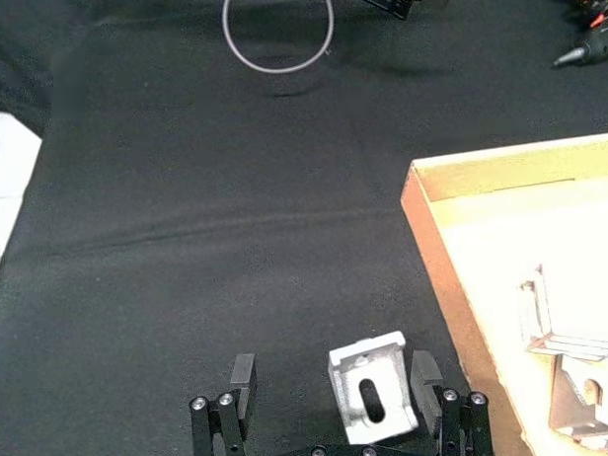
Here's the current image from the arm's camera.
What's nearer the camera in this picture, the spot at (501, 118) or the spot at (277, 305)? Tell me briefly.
The spot at (277, 305), by the look of it.
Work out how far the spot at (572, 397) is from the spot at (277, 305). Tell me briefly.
Around 15.7 cm, point to point.
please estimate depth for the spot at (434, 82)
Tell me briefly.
34.2 cm, roughly.
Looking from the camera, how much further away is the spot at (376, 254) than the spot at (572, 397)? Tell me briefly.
6.5 cm.
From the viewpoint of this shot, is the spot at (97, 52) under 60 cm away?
yes
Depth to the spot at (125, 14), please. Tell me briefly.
It's about 39.5 cm away.
